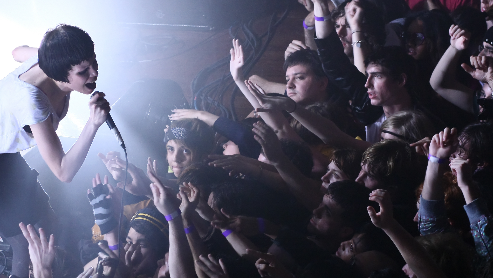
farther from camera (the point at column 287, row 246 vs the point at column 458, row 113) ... The point at column 458, row 113.
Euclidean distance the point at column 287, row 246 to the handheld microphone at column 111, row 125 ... 0.70 meters.
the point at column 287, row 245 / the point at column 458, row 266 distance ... 0.53 meters.
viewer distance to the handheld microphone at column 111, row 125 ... 1.86 meters.
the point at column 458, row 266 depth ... 1.83 meters.
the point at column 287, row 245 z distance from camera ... 2.01 meters.
